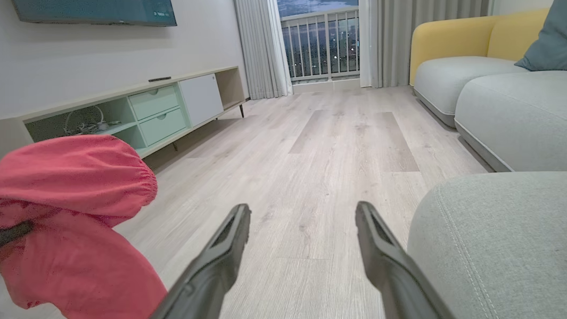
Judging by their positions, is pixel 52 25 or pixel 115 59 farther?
pixel 115 59

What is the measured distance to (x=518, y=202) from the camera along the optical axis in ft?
1.098

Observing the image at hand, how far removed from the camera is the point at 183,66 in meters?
2.378

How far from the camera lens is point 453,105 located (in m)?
1.518

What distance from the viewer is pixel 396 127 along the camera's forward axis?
6.042 feet

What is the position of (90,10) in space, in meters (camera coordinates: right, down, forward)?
(-1.031, -0.797, 1.465)

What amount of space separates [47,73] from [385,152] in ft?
5.815

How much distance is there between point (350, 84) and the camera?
3578mm

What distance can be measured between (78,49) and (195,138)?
3.272 ft

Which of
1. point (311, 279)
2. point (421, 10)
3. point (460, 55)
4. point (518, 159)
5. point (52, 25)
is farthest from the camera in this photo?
point (421, 10)

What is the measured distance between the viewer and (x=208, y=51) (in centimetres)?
277.3

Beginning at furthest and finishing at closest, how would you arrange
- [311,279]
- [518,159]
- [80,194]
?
[518,159] → [311,279] → [80,194]

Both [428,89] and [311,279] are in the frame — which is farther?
[428,89]

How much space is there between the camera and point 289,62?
3762mm

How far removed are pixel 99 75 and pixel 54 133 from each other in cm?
50.9

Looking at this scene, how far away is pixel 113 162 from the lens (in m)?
0.263

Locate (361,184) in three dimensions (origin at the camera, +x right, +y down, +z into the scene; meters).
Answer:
(0.353, 0.113, 1.169)

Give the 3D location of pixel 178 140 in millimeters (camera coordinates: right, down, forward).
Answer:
(-878, -154, 2289)

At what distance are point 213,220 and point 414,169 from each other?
940 mm

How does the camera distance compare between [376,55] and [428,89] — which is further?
[376,55]

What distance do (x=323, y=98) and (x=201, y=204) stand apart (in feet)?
7.683

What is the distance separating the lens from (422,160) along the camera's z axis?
130.0 centimetres

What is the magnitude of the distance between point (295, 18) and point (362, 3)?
0.863m
